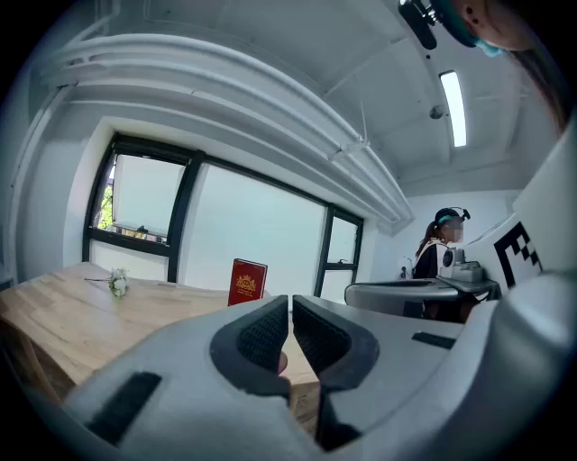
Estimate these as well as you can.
The depth of point x=320, y=220 is 1.84 m.
Of point x=287, y=253 and point x=232, y=248, the shallower in depth is point x=232, y=248.
Relative to the camera, point x=248, y=163 sits at a depth of 1.15 m.
Of the two, point x=245, y=131 and point x=385, y=334, the one nearest the camera is point x=385, y=334.
